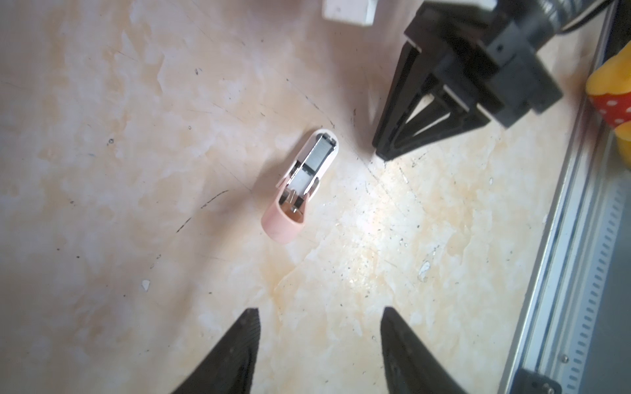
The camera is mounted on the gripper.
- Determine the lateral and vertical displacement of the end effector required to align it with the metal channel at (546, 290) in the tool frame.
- Right by 29.4cm, then down by 14.4cm
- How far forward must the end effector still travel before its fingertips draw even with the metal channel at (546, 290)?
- 13.9cm
